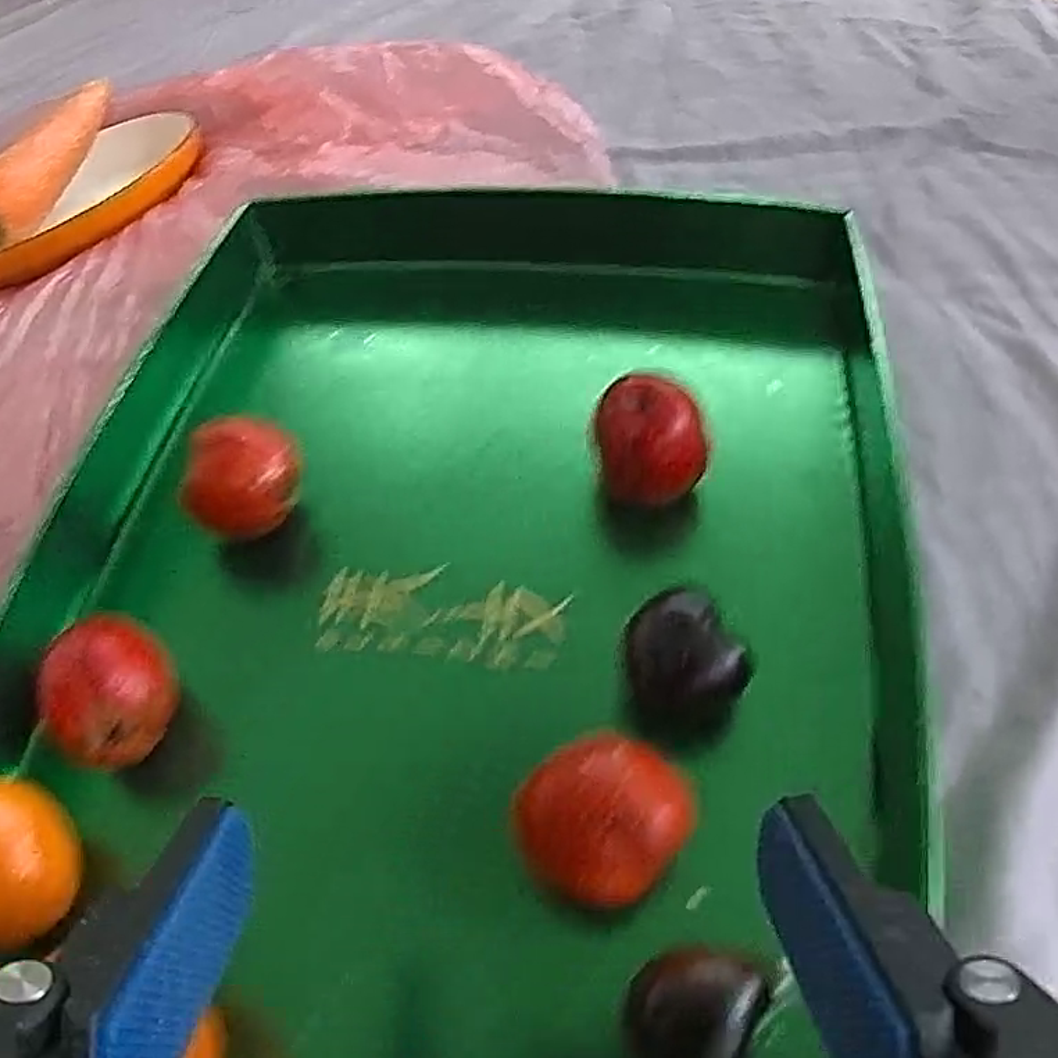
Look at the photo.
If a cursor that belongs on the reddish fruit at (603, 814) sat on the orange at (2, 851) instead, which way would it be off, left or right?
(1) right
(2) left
(2)
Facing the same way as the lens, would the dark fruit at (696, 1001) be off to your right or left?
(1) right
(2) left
(1)
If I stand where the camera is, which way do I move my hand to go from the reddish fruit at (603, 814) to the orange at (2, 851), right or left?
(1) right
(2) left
(2)
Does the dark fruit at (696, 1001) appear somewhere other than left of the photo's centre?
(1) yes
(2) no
(1)
